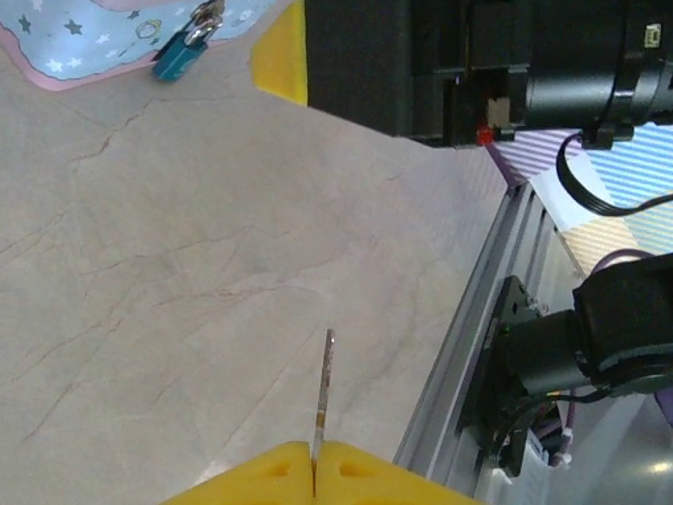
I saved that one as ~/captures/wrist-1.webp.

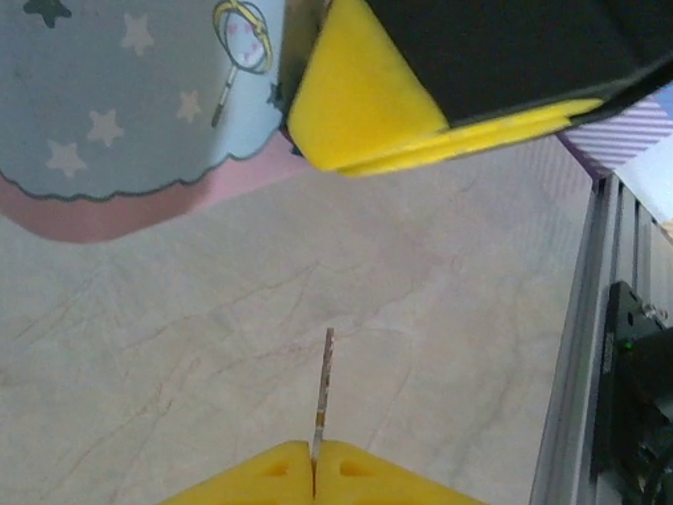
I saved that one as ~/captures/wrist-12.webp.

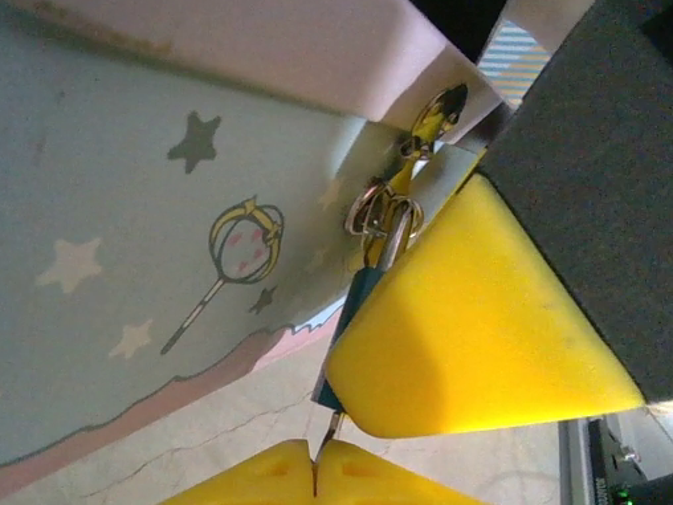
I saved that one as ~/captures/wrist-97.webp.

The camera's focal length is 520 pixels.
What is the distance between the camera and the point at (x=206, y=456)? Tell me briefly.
The point at (x=206, y=456) is at a depth of 14.7cm.
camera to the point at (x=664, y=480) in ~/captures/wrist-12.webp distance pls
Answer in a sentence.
The point at (x=664, y=480) in ~/captures/wrist-12.webp appears at a camera distance of 32.9cm.
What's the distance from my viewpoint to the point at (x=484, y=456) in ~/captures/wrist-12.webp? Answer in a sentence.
From where the picture was taken, the point at (x=484, y=456) in ~/captures/wrist-12.webp is about 25.9cm away.
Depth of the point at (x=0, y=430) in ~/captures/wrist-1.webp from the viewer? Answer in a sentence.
The distance between the lens and the point at (x=0, y=430) in ~/captures/wrist-1.webp is 17.0cm.
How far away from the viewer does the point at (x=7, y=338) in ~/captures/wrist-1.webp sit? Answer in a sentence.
By my estimate, the point at (x=7, y=338) in ~/captures/wrist-1.webp is 18.2cm from the camera.
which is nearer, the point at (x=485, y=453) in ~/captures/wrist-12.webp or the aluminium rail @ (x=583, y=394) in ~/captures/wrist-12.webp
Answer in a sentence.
Comparing how far the point at (x=485, y=453) in ~/captures/wrist-12.webp and the aluminium rail @ (x=583, y=394) in ~/captures/wrist-12.webp are from the camera, the nearer is the point at (x=485, y=453) in ~/captures/wrist-12.webp.
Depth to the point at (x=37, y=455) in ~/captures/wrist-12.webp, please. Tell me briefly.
The depth at the point at (x=37, y=455) in ~/captures/wrist-12.webp is 14.3cm.
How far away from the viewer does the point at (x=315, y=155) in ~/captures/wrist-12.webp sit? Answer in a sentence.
The distance from the camera to the point at (x=315, y=155) in ~/captures/wrist-12.webp comes out to 12.3cm.
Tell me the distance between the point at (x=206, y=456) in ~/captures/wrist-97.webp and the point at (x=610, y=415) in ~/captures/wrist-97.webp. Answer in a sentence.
In the real scene, the point at (x=206, y=456) in ~/captures/wrist-97.webp and the point at (x=610, y=415) in ~/captures/wrist-97.webp are separated by 45.5cm, point to point.
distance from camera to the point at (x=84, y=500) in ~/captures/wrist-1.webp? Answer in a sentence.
The camera sees the point at (x=84, y=500) in ~/captures/wrist-1.webp at a depth of 18.1cm.
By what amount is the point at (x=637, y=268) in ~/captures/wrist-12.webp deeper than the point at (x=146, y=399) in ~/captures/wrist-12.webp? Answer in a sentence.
Relative to the camera, the point at (x=637, y=268) in ~/captures/wrist-12.webp is deeper than the point at (x=146, y=399) in ~/captures/wrist-12.webp by 35.1cm.
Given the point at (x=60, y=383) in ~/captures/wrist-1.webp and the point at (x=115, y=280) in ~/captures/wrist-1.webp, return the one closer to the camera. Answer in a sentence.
In the comparison between the point at (x=60, y=383) in ~/captures/wrist-1.webp and the point at (x=115, y=280) in ~/captures/wrist-1.webp, the closer to the camera is the point at (x=60, y=383) in ~/captures/wrist-1.webp.
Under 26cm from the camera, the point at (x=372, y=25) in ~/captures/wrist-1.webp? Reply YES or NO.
YES
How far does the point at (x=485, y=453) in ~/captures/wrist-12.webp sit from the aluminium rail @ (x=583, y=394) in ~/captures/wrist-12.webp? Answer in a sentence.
A straight line from the aluminium rail @ (x=583, y=394) in ~/captures/wrist-12.webp to the point at (x=485, y=453) in ~/captures/wrist-12.webp would be 12.0cm long.
